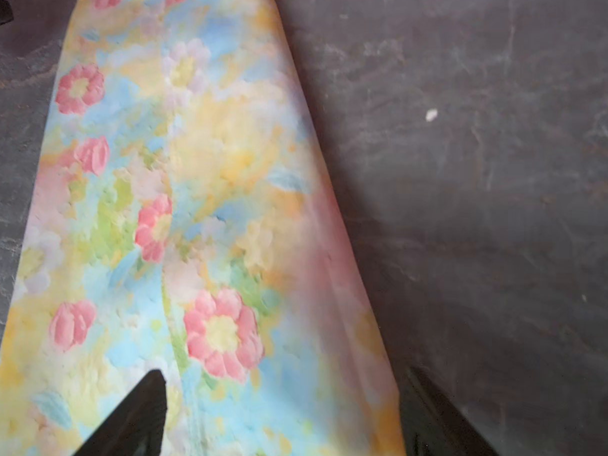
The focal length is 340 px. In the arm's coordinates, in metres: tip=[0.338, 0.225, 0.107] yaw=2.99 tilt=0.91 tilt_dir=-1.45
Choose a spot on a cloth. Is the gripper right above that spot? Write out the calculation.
Cloth: at (189, 271)
Spot straight below the gripper: (322, 378)
Error right in the picture ≈ -0.069 m
Error up in the picture ≈ 0.046 m
Picture right, in the arm's axes = (cos(yaw), sin(yaw)) = (cos(2.99), sin(2.99)) = (-0.989, 0.151)
Picture up, in the arm's axes = (-sin(yaw), cos(yaw)) = (-0.151, -0.989)
Move = error right * picture right + error up * picture up = -0.069 * (-0.989, 0.151) + 0.046 * (-0.151, -0.989) = (0.061, -0.056) m
Target = tip + move = (0.338, 0.225) + (0.061, -0.056) = (0.399, 0.169) m
Distance to move = sqrt(0.061^2 + (-0.056)^2) = 0.083 m
Lined up (within 0.02 m)? 0.083 >= 0.02, so no
